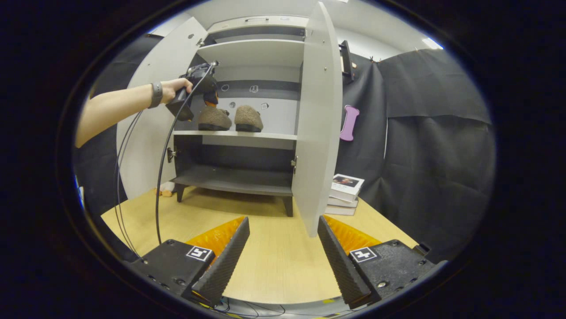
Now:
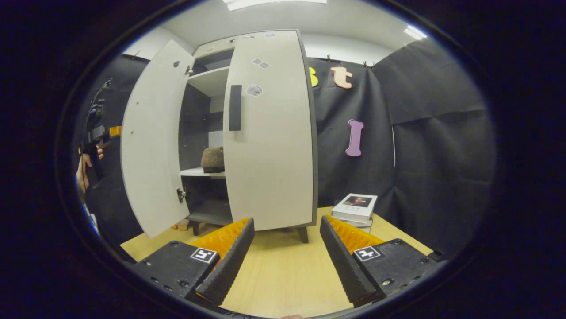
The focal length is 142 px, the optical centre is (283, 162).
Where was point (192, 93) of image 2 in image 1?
[197, 62]
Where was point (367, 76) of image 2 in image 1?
[371, 70]
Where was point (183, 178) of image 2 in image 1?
[175, 137]
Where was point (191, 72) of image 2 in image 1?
[202, 44]
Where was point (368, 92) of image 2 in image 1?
[369, 84]
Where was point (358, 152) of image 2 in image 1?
[350, 137]
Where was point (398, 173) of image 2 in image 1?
[387, 164]
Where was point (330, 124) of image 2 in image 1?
hidden
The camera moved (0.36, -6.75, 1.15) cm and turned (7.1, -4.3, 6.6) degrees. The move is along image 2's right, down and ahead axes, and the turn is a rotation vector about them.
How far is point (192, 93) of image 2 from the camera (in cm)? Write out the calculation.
Match in image 1: (197, 62)
Lens distortion: too large to triangulate
Depth by eye: about 46.9 cm
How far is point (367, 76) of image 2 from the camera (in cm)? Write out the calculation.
Match in image 1: (371, 70)
Lens distortion: too large to triangulate
Depth by eye: about 84.2 cm
